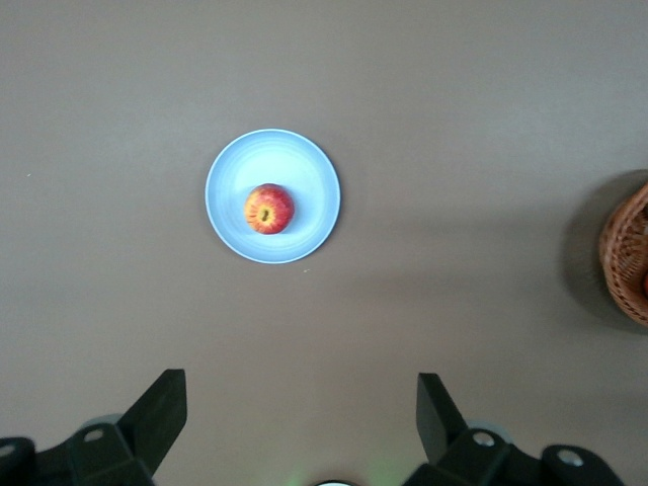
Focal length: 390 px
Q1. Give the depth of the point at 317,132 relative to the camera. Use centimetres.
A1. 58.9 centimeters

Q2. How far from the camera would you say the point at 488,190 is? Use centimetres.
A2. 59.9 centimeters

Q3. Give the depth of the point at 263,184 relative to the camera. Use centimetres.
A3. 56.9 centimeters

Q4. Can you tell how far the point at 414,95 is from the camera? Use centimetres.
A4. 57.7 centimeters

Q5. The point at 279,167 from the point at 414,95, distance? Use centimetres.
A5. 22.6 centimeters

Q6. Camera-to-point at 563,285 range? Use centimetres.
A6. 62.4 centimeters

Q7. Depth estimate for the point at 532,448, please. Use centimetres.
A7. 67.7 centimeters

